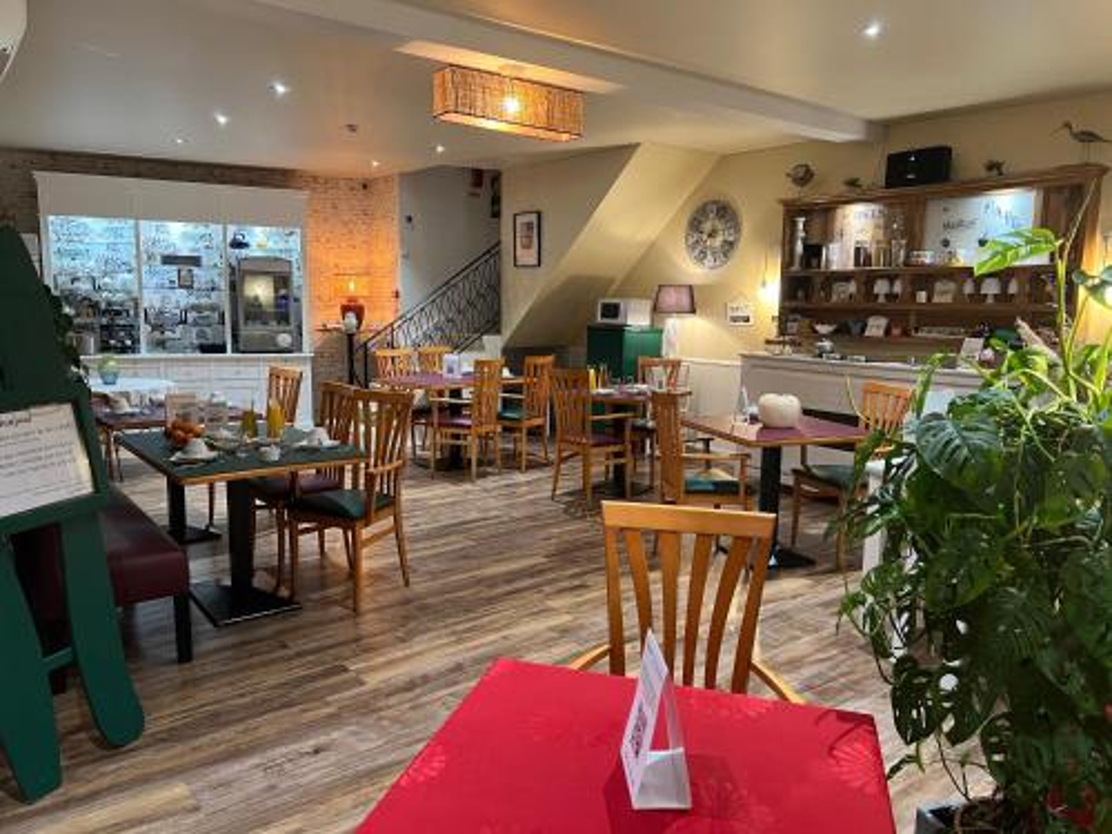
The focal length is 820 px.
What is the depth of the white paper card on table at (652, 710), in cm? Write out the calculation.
Edge pixels: (648, 632), (680, 810)
Physical size ≈ 27.3 cm
Apparent size = √((680 − 648)² + (810 − 632)²) = 181 px
Distance = focal length × physical size ÷ apparent size = 820 × 27.3 ÷ 181 = 123.7 cm
